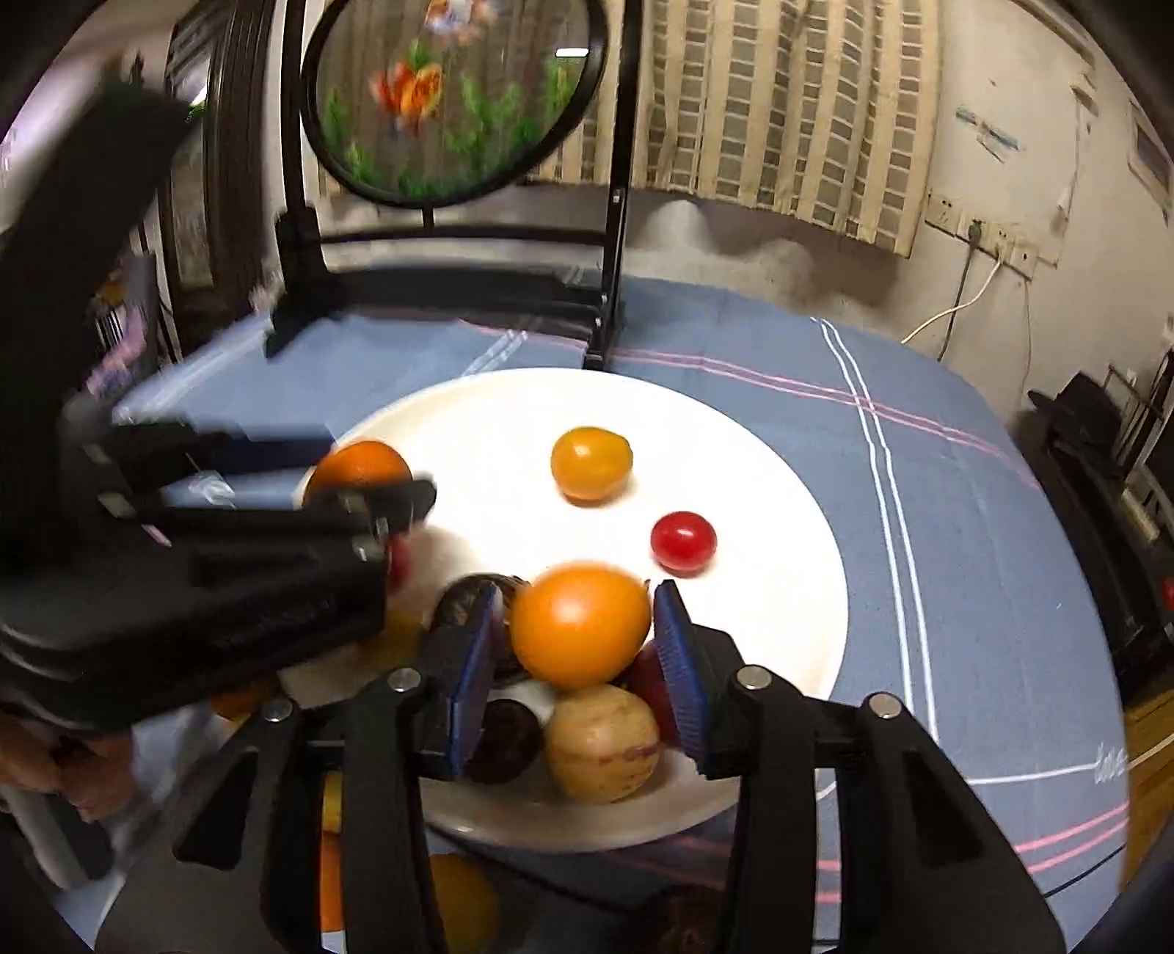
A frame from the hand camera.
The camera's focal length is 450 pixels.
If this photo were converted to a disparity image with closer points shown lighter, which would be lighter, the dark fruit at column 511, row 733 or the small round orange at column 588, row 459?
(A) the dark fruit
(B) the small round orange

A

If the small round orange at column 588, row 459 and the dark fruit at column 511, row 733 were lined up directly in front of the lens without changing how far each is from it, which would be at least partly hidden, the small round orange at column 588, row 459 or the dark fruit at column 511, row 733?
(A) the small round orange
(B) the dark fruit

A

